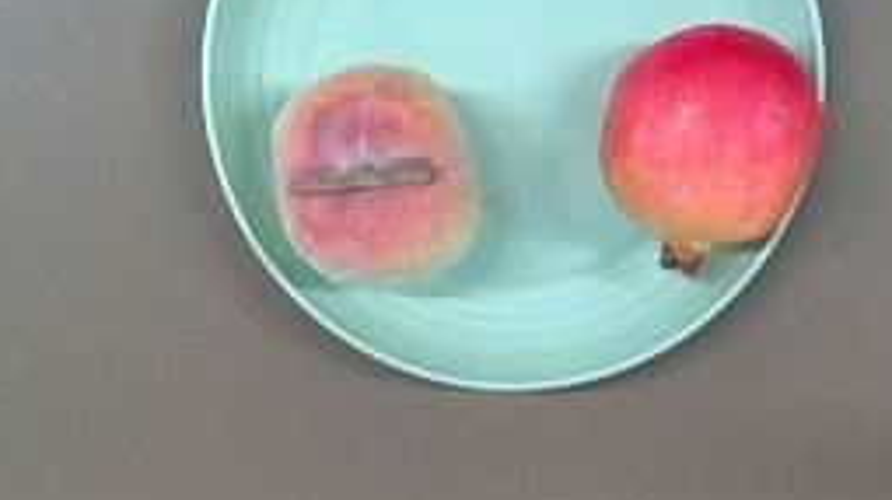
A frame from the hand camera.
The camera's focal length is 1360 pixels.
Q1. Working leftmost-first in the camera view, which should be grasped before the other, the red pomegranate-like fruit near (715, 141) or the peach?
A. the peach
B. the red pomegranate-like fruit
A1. A

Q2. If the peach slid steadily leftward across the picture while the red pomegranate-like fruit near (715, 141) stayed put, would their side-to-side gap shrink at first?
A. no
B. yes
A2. A

